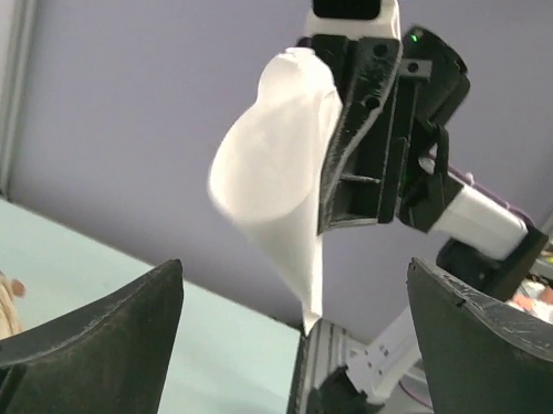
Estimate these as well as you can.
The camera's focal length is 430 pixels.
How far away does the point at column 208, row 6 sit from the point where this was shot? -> 75.7 cm.
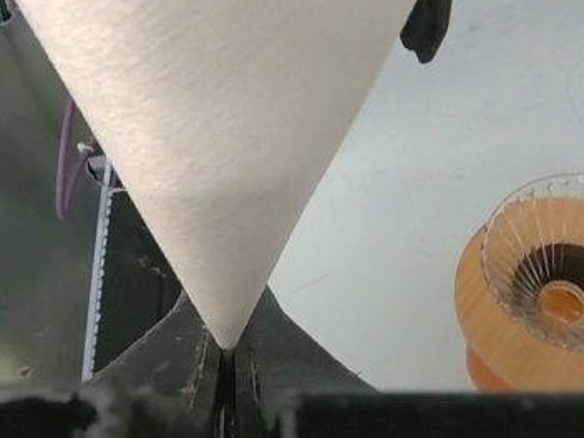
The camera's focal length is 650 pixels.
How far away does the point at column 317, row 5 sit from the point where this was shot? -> 6.9 cm.
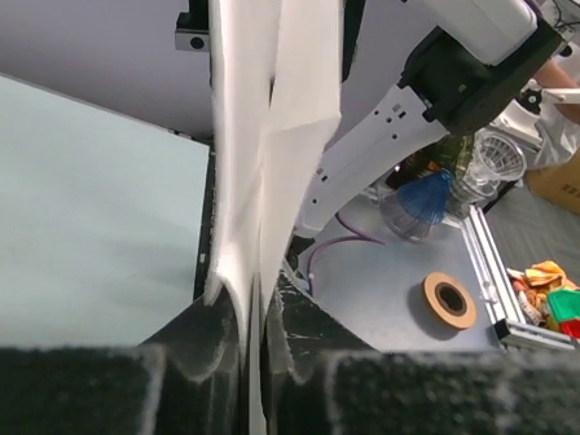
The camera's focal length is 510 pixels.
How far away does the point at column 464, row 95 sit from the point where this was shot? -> 47.6 cm.
